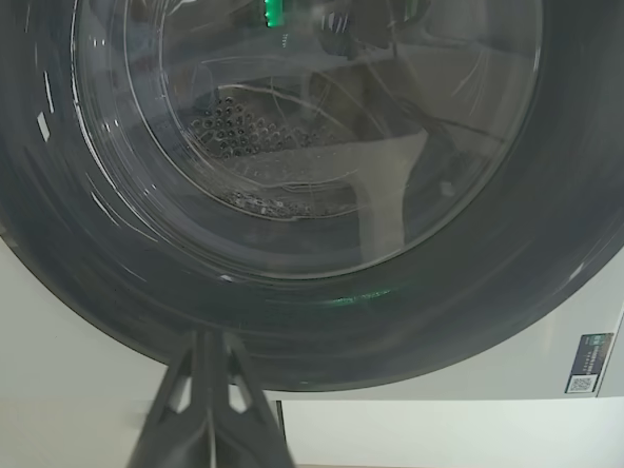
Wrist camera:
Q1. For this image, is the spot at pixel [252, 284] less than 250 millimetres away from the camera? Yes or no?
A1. no

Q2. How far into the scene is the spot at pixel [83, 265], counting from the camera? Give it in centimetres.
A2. 37.6 centimetres

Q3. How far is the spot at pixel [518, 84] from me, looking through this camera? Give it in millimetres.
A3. 365 millimetres

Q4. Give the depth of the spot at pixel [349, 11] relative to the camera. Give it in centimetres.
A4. 38.0 centimetres

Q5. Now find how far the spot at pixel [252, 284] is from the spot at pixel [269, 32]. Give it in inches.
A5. 7.5 inches

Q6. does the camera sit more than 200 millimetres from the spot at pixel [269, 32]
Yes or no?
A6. yes

